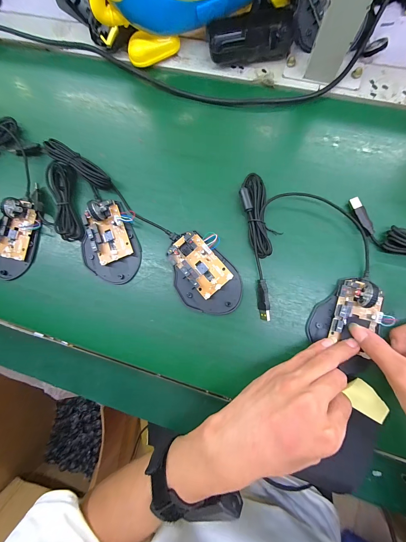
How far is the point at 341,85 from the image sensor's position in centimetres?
29.6

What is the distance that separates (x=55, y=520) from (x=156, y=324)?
0.225m

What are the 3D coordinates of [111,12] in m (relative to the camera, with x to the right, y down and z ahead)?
(-0.110, -0.310, 0.276)

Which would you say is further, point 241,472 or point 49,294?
point 49,294

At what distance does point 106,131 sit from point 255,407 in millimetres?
381

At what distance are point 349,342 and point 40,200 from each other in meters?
0.416

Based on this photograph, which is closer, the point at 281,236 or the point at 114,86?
the point at 281,236

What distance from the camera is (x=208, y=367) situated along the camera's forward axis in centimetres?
27.4

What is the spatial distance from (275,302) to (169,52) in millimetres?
372

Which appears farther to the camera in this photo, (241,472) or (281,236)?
(281,236)

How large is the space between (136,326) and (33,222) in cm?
19.8

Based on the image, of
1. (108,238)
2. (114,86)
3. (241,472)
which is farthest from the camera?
(114,86)

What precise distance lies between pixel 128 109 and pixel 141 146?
5.6cm

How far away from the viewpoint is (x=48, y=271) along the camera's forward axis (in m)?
0.307

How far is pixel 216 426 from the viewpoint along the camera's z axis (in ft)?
0.703

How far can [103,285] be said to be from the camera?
0.299 meters

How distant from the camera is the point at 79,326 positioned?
1.001 feet

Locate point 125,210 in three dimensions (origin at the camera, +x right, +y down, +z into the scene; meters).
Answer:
(-0.102, -0.079, 0.305)

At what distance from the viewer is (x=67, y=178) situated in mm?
305

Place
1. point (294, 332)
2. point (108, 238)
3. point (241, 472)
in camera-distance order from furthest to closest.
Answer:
point (108, 238)
point (294, 332)
point (241, 472)

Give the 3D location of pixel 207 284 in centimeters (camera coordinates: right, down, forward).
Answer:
(0.5, 1.6, 28.0)

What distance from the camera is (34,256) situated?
31.2 cm

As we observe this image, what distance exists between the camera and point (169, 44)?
318mm
